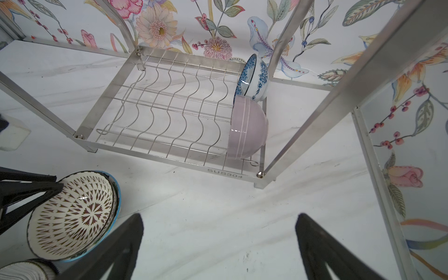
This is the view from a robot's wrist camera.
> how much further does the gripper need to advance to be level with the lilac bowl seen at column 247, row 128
16.1 cm more.
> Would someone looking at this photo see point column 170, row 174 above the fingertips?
Yes.
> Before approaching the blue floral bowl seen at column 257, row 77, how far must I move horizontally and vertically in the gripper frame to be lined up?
You'd move 8.0 cm to the right and 4.0 cm up.
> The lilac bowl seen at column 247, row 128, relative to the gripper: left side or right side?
Right!
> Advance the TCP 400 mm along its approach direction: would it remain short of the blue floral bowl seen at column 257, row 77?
no
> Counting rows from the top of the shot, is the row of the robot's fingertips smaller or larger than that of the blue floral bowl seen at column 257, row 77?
The row number is larger for the robot's fingertips.
